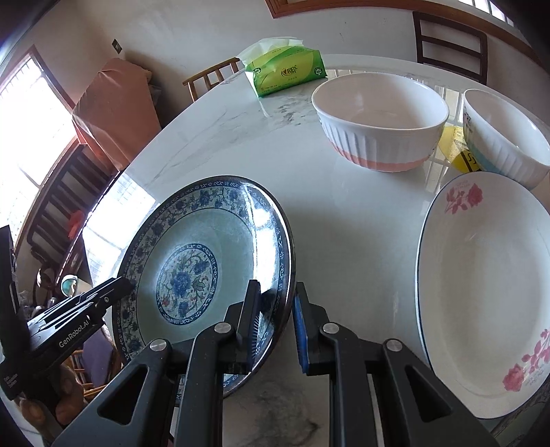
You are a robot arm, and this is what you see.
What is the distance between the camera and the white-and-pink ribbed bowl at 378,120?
0.17 m

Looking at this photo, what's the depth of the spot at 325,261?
0.14 m

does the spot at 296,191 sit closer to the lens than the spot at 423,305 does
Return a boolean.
False

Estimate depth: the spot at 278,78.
0.28 m

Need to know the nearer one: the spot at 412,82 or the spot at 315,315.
The spot at 315,315

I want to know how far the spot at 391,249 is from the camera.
0.13 m

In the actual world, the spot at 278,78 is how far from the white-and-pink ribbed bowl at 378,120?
0.21 m

